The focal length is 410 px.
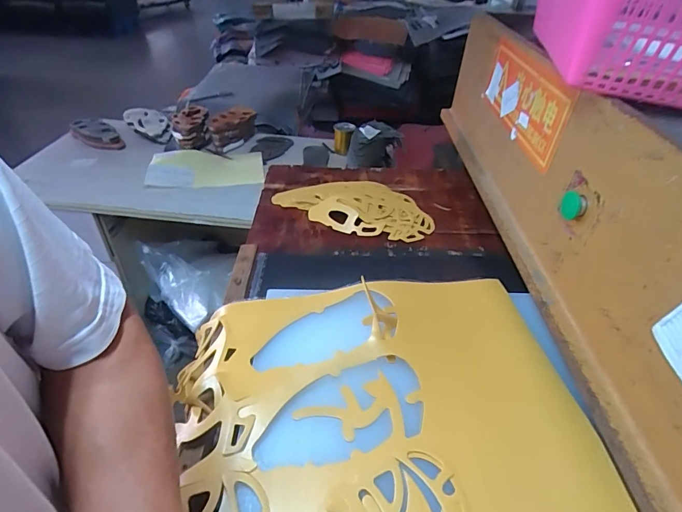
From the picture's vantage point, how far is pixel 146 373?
1.013ft

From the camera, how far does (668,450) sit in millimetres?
405

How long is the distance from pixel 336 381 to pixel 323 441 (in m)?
0.08

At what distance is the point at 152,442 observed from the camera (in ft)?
0.95

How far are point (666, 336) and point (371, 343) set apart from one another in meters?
0.33

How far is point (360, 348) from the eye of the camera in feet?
1.84

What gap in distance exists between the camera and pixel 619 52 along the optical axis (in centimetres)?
45.7

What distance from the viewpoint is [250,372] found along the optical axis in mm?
542

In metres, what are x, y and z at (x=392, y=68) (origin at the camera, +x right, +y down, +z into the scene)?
(0.325, -1.196, 2.591)

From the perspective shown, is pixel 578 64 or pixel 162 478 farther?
pixel 578 64

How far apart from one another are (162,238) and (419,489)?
1.36 meters

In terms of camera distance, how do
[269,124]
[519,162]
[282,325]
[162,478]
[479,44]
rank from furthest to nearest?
[269,124], [479,44], [519,162], [282,325], [162,478]

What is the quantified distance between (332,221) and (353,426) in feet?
1.55

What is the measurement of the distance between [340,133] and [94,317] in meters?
1.18

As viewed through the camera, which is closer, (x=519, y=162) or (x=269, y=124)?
(x=519, y=162)

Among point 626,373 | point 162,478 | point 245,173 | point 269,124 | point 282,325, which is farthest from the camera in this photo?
point 269,124

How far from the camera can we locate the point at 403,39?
2.40 m

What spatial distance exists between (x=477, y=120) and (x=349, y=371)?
2.175ft

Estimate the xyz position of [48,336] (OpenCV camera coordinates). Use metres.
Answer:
(-0.195, 0.054, 0.272)

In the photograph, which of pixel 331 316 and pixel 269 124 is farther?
pixel 269 124

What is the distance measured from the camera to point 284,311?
0.65 metres

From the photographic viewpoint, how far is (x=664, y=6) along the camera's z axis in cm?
43.1

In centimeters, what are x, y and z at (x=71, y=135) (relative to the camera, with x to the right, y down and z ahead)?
(-94.3, -42.2, 142.5)
